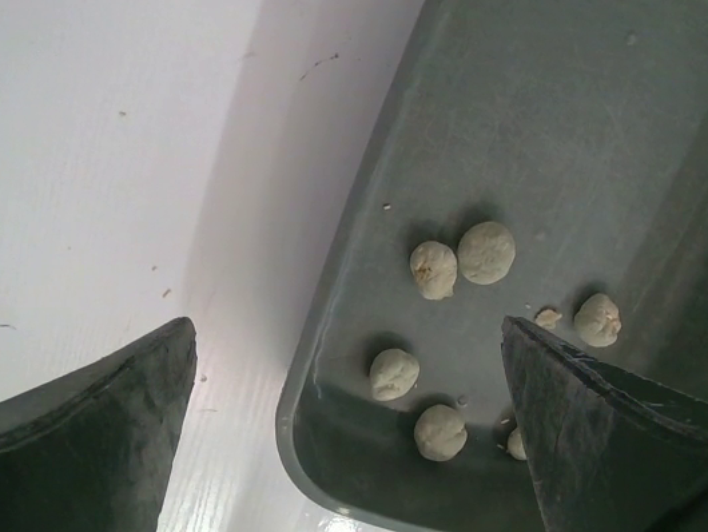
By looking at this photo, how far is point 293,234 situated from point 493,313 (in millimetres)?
135

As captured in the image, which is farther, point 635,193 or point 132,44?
point 635,193

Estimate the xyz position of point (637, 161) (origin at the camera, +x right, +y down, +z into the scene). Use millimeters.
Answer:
(171, -63, 310)

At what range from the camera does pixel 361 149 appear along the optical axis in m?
0.284

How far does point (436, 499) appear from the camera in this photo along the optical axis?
0.326 m

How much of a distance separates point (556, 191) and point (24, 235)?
29.6 cm

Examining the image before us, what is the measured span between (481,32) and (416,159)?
0.242 ft

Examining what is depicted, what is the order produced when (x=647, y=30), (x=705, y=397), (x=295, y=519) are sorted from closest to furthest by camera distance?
(x=647, y=30)
(x=705, y=397)
(x=295, y=519)

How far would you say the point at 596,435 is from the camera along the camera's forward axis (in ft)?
0.298

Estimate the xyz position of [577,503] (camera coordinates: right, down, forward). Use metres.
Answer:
(0.043, 0.046, 0.099)

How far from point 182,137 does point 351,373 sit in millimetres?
168

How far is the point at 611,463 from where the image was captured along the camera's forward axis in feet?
0.283

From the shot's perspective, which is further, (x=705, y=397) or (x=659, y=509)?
(x=705, y=397)

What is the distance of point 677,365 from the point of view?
1.096ft

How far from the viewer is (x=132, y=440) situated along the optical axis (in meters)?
0.108

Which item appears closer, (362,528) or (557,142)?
(557,142)

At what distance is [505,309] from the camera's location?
1.070 ft

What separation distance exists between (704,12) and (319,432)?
324 millimetres

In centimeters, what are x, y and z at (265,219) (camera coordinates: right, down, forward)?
(-4.9, -2.5, 28.7)

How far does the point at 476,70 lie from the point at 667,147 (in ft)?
0.434

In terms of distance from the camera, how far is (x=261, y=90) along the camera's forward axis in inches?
10.48

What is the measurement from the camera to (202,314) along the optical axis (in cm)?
29.7

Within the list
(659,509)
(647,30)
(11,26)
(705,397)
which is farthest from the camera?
(705,397)
